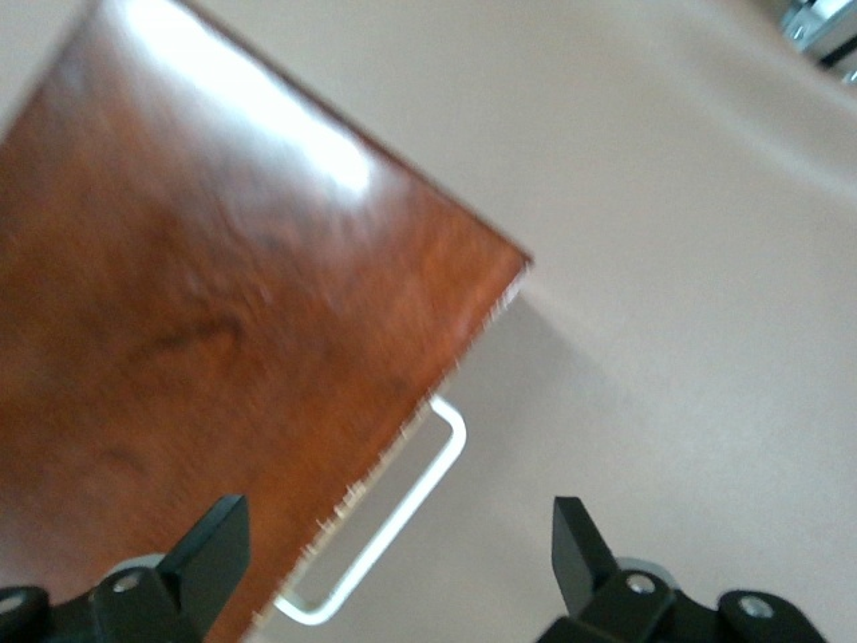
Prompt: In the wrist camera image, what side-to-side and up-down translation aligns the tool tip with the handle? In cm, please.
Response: 7 to the left / 20 down

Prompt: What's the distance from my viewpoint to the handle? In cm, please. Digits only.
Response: 48

